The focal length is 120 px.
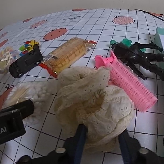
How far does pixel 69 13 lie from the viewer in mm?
411

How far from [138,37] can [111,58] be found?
0.108m

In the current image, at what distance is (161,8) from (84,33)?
32.5 cm

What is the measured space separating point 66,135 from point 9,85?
16.1cm

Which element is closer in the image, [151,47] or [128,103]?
[128,103]

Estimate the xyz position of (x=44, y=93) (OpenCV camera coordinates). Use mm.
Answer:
(-56, 16, 176)

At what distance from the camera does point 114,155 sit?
0.107 meters

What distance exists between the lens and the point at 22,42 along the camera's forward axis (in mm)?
335

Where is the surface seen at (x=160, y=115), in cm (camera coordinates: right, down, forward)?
(9.4, 3.9, 12.0)

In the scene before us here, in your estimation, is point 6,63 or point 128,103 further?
point 6,63

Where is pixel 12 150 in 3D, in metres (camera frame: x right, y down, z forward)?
(-0.102, 0.091, 0.130)

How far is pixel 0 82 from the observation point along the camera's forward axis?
0.232 meters

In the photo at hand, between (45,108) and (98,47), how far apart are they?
0.470 ft

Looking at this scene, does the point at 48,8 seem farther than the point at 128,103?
Yes

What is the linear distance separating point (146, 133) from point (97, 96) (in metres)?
0.071

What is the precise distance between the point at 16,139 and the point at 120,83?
16.6cm

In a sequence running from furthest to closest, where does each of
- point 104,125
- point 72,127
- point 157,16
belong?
point 157,16
point 72,127
point 104,125

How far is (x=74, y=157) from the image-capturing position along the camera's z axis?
0.223ft

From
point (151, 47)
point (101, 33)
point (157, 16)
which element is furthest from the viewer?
point (157, 16)

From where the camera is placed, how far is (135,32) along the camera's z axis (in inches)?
9.56

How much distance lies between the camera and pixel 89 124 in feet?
0.331

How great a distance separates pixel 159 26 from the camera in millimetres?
253

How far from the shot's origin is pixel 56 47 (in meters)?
0.256
